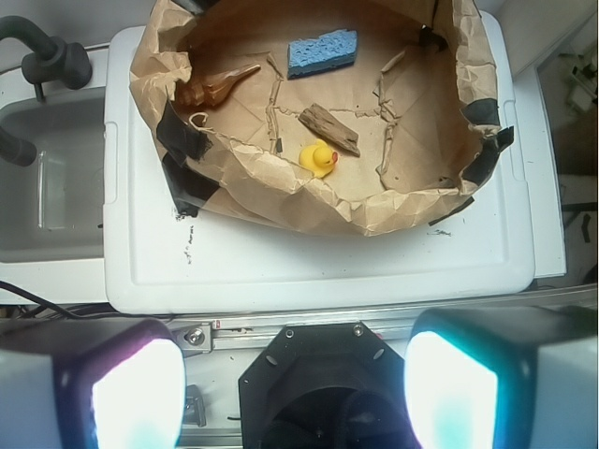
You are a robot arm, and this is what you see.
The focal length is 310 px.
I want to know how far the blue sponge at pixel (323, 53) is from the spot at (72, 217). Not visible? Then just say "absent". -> roughly 30.0 cm
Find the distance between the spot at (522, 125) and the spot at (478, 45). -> roughly 14.2 cm
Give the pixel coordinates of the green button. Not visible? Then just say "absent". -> absent
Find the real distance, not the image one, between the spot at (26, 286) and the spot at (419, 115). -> The distance is about 44.2 cm.
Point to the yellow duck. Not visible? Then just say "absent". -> (319, 159)
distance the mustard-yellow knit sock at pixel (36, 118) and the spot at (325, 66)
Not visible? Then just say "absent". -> absent
